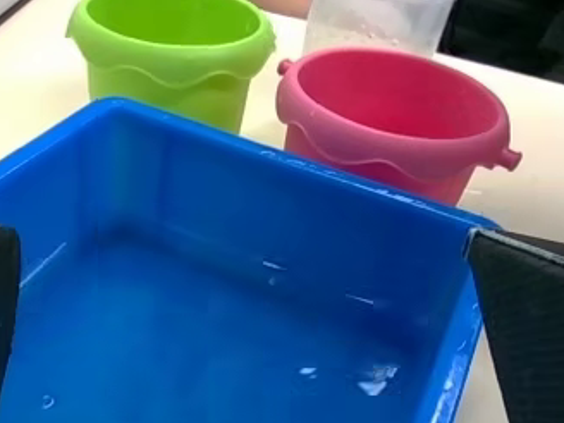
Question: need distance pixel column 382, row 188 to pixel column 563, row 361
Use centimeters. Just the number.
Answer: 20.7

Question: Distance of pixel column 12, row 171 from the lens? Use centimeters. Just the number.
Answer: 25.4

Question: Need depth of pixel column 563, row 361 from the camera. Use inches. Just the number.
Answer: 3.0

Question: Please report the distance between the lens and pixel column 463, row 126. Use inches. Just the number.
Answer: 14.3

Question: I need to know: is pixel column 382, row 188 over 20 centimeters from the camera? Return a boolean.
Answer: true

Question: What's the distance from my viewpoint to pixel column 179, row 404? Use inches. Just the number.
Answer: 10.0

